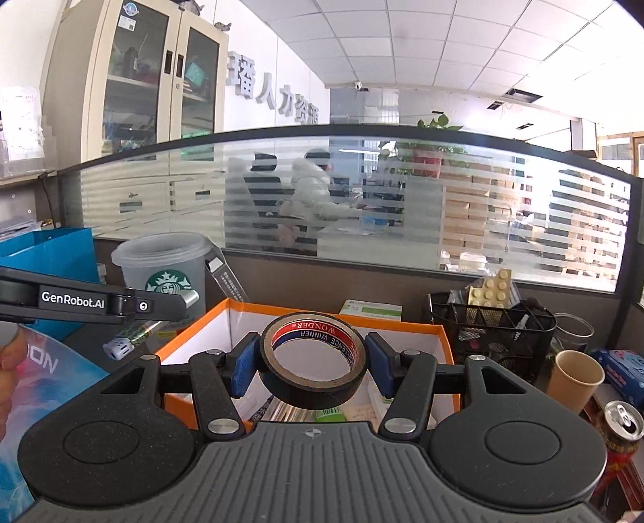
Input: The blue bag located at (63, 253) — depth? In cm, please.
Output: 43.6 centimetres
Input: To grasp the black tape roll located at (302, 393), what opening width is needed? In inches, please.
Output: 1.7 inches
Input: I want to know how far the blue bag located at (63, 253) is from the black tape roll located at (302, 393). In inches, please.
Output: 22.8 inches
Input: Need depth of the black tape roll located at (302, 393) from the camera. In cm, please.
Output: 10.8 centimetres
